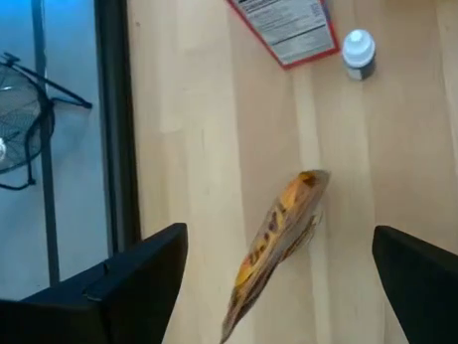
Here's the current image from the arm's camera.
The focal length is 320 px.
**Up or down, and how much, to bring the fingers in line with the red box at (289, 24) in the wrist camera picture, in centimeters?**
7.6 up

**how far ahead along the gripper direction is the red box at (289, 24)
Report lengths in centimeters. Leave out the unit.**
9.6

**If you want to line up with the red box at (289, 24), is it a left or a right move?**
right

